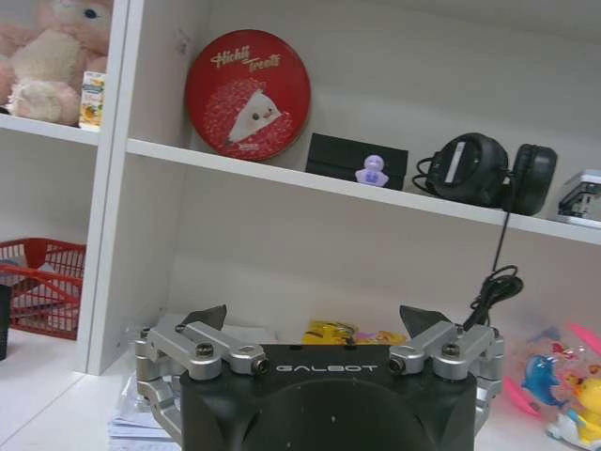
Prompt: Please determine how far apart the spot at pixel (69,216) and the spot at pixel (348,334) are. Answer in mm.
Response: 605 millimeters

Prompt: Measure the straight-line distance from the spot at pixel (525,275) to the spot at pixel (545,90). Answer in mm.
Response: 350 millimeters

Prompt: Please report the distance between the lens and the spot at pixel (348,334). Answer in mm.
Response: 652 millimeters

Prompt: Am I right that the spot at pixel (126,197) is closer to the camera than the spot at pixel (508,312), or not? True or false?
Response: true

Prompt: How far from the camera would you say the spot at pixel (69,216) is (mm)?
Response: 749 millimeters

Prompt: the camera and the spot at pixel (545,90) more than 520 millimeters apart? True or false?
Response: true

